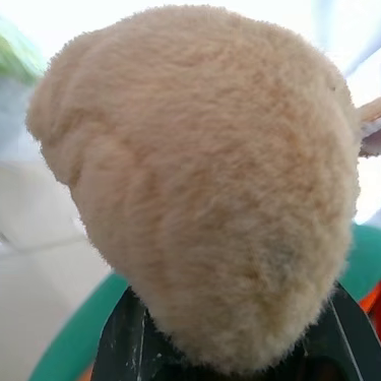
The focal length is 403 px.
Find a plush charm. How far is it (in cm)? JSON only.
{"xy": [201, 179], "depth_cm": 5.6}
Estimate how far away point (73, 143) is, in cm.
6.8
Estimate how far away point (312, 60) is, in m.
0.065
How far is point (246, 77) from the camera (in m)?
0.060
